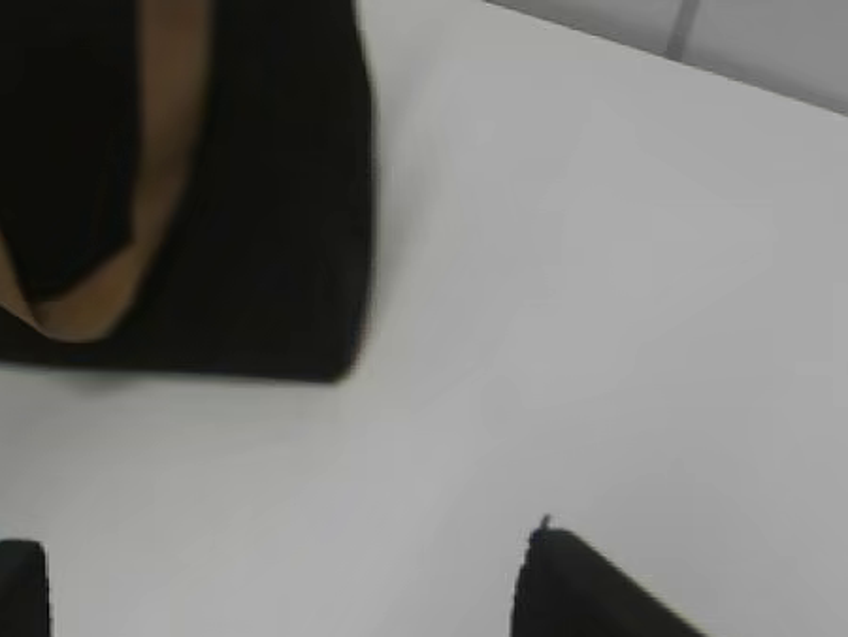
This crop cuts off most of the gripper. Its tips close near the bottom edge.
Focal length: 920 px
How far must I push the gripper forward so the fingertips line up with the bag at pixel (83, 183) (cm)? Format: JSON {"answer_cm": 26.9}
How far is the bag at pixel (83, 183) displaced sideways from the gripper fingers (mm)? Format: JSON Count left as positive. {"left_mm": 73}
